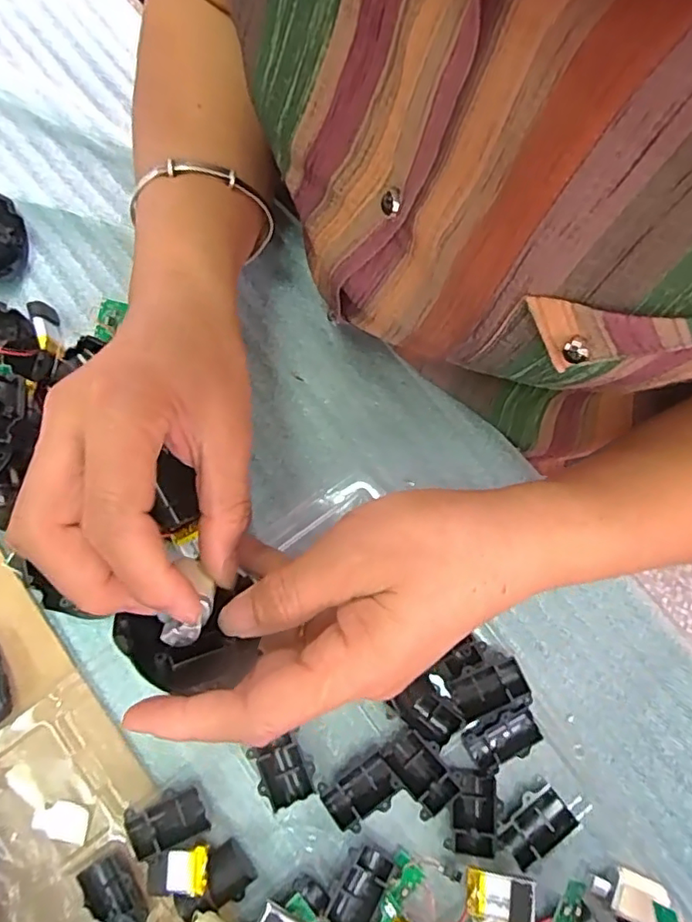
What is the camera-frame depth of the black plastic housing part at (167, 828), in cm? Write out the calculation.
Edges: (128, 839), (202, 802)
True size parallel to the image plane ~ 4.2 cm
Size in pixels = sqrt((202 - 128)**2 + (839 - 802)**2) = 83 px
Focal length ~ 590 px
Depth = focal length * true size / size in pixels = 590 * 4.2 / 83 = 29.9 cm
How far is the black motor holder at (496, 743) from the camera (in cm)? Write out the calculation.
Edges: (468, 755), (536, 723)
True size parallel to the image plane ~ 3.9 cm
Size in pixels = sqrt((536 - 468)**2 + (755 - 723)**2) = 75 px
Depth = focal length * true size / size in pixels = 590 * 3.9 / 75 = 30.7 cm
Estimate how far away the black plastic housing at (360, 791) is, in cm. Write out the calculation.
Edges: (329, 813), (392, 772)
True size parallel to the image plane ~ 3.8 cm
Size in pixels = sqrt((392 - 329)**2 + (813 - 772)**2) = 75 px
Depth = focal length * true size / size in pixels = 590 * 3.8 / 75 = 29.9 cm
